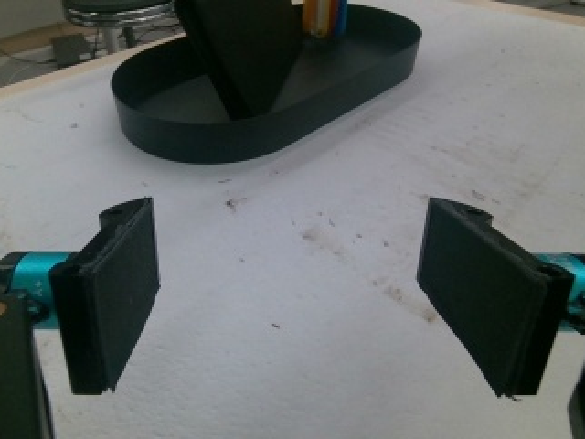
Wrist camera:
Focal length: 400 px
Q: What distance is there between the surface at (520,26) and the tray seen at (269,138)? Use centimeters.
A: 39.0 cm
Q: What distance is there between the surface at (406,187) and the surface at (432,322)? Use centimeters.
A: 9.6 cm
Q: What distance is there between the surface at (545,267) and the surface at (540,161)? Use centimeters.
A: 23.5 cm
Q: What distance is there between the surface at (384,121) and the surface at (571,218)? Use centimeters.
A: 13.4 cm
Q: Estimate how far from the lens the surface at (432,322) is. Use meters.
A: 0.179 m
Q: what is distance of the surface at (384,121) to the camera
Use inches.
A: 12.1 in
